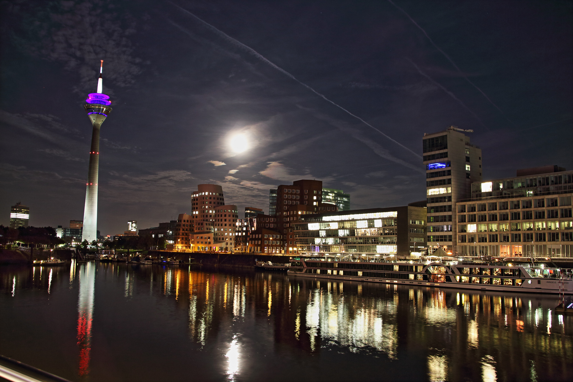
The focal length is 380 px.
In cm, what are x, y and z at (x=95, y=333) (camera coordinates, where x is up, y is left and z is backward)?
(-1603, 2154, -4259)

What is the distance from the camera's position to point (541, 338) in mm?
40812

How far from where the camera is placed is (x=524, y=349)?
36.9 meters

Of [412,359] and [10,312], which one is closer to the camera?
[412,359]

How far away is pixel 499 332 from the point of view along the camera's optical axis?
1727 inches

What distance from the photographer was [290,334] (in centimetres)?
4256

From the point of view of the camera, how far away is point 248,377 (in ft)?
96.8

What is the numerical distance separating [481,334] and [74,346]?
4331cm

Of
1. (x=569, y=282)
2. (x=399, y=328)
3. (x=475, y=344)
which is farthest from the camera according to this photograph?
(x=569, y=282)

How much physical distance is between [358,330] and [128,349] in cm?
2511

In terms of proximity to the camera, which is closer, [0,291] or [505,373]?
[505,373]

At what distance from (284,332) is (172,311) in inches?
829

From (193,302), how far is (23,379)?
175ft

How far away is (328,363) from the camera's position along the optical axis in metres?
32.8

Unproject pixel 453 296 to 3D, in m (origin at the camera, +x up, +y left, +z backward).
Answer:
(-20.52, -32.59, -73.56)

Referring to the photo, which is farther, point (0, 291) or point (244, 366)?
point (0, 291)

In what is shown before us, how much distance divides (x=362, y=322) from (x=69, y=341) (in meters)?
33.8

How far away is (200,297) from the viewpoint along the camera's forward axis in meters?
70.2

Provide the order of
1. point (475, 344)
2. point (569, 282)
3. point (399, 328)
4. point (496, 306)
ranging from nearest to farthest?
point (475, 344) → point (399, 328) → point (496, 306) → point (569, 282)

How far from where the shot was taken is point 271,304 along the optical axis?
6347 centimetres

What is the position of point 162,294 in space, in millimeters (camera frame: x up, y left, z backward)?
(-20668, 24922, -75625)

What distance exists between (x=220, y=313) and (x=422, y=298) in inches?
1504

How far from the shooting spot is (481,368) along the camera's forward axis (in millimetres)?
31828
